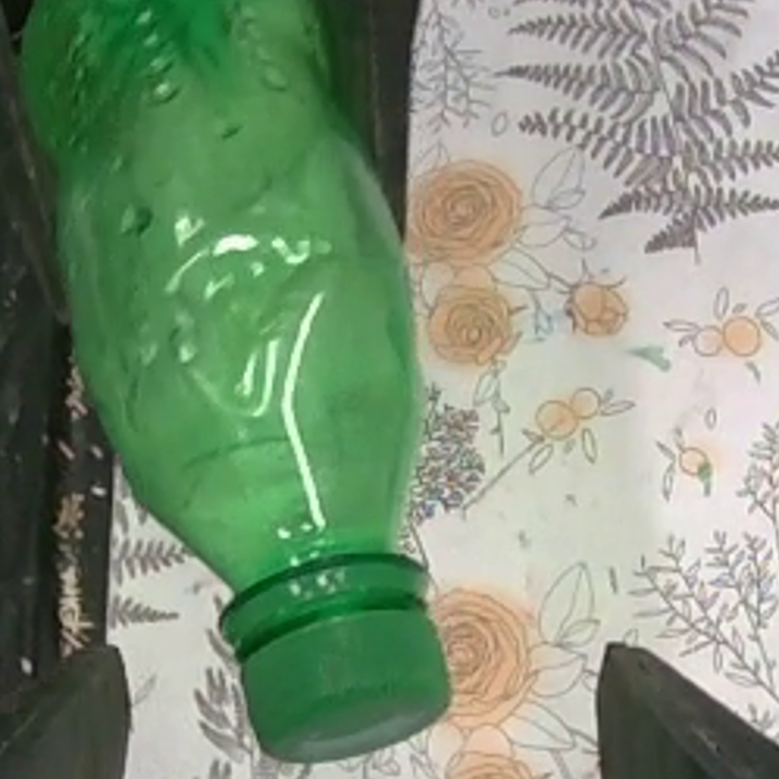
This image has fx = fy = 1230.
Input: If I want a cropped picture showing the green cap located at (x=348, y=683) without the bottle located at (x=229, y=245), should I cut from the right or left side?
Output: left
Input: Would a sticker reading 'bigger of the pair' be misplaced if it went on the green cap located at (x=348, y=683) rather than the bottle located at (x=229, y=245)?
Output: yes
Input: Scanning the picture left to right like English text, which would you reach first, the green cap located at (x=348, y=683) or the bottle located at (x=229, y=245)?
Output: the bottle
